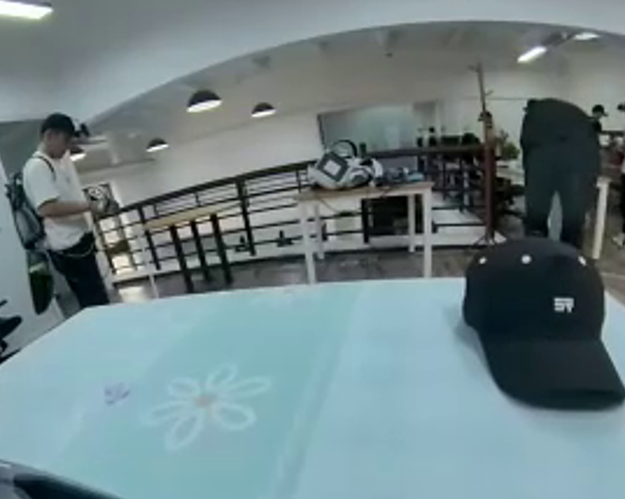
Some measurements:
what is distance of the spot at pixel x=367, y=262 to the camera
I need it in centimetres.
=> 344.6 centimetres
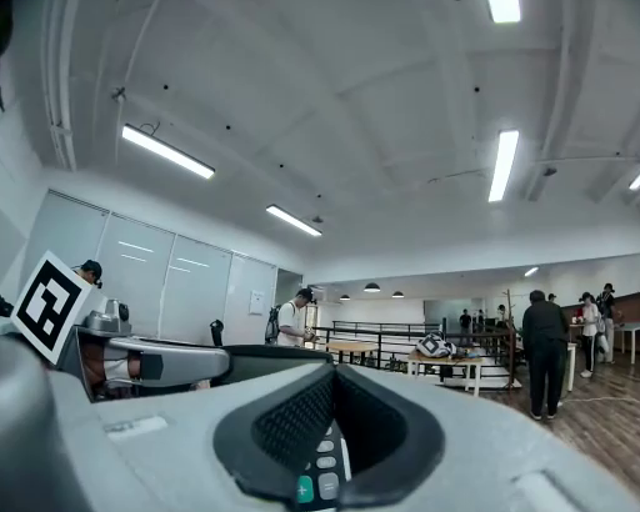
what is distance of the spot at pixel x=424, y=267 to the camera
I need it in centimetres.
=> 335.0 centimetres
